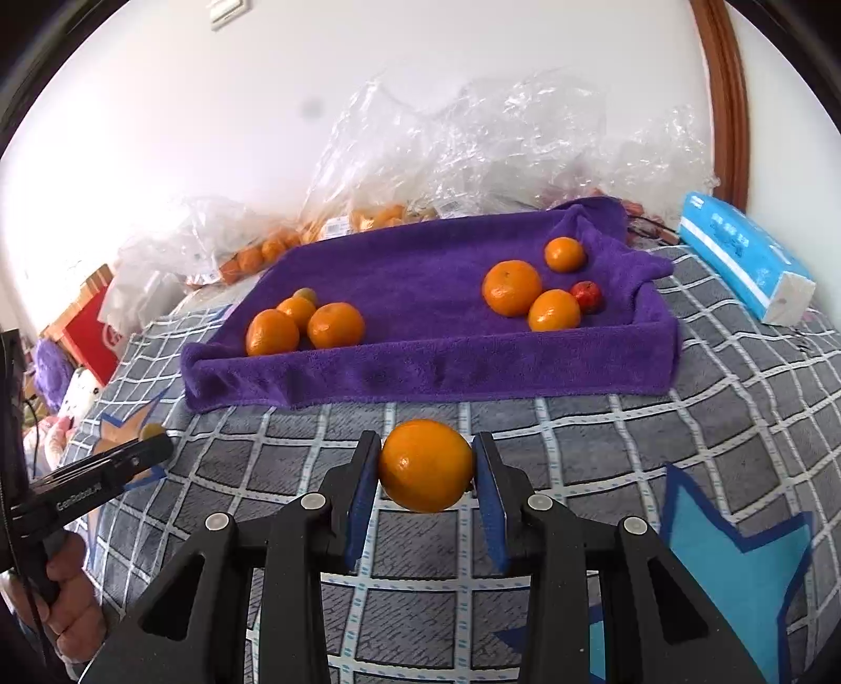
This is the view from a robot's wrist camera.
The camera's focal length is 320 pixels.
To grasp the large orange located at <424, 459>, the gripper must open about 3 cm.
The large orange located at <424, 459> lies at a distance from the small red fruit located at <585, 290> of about 17 cm.
